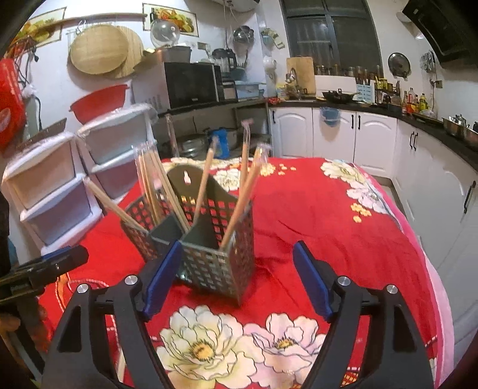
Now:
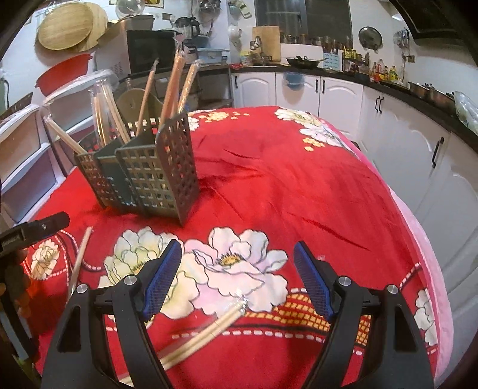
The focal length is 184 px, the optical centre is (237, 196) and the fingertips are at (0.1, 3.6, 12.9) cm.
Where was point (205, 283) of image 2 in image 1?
[262, 362]
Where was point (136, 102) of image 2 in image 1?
[192, 178]
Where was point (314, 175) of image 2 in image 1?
[363, 258]
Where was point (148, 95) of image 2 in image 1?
[207, 177]
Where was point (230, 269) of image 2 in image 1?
[284, 351]
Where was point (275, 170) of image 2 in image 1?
[328, 252]
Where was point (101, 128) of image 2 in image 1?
[150, 193]
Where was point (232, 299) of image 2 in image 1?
[284, 376]
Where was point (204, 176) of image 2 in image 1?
[260, 256]
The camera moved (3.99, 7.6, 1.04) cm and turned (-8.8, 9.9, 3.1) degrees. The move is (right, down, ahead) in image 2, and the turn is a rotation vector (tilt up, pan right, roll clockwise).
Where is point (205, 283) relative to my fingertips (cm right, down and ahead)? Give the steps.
In image 1: (262, 362)
Lens distortion: too large to triangulate
Depth by eye: about 15.7 cm
Right of the camera: about -3.0 cm
Down from the camera: about 8.1 cm
From the fingertips = (right, down, depth) - fingertips = (-3.0, 8.1, 15.7) - (0.1, 3.6, 12.9) = (-3.1, 4.5, 2.8) cm
Would the fingertips close on that exact spot? no
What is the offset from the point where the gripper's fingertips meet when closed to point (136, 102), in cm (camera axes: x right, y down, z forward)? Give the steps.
In image 1: (192, 178)
Lens distortion: too large to triangulate
Depth by eye: about 19.6 cm
Right of the camera: about -13.5 cm
Down from the camera: about -12.7 cm
From the fingertips = (right, down, depth) - fingertips = (-13.5, -12.7, 19.6) - (0.1, 3.6, 12.9) = (-13.6, -16.3, 6.7) cm
Would the fingertips close on that exact spot? no
